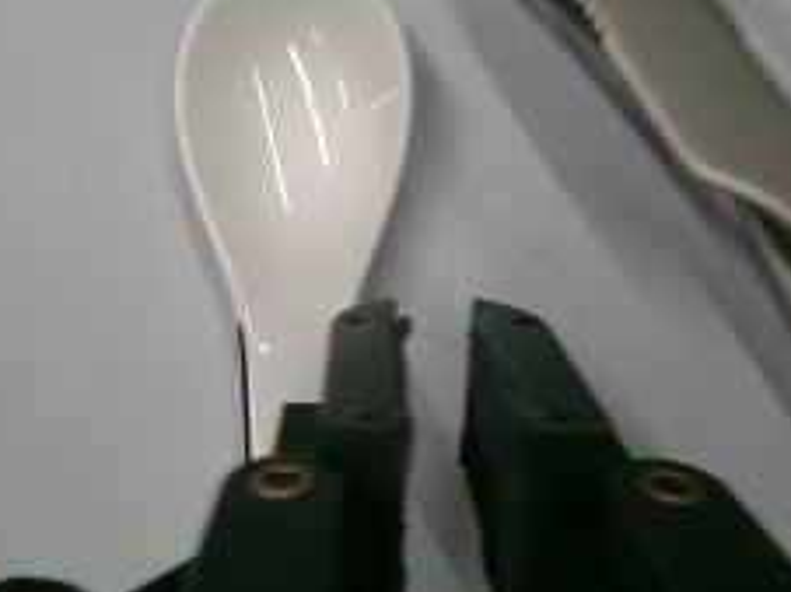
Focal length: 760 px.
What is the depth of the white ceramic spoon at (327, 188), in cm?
14.2
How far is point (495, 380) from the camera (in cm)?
8.1
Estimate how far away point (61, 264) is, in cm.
14.4
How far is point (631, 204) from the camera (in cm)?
13.4
